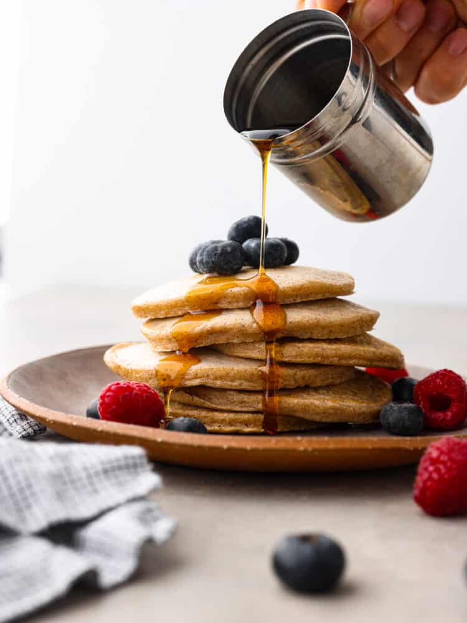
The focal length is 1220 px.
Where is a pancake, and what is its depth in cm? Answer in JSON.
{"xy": [216, 369], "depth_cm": 41.4}
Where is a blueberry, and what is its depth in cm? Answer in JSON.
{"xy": [309, 562], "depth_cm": 29.9}
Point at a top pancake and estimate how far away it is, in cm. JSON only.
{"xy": [240, 292], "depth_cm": 42.1}
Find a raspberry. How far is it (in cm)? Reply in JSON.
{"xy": [131, 404], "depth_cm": 39.7}
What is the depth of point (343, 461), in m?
0.359
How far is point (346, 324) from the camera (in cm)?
42.5
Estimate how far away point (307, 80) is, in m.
0.440
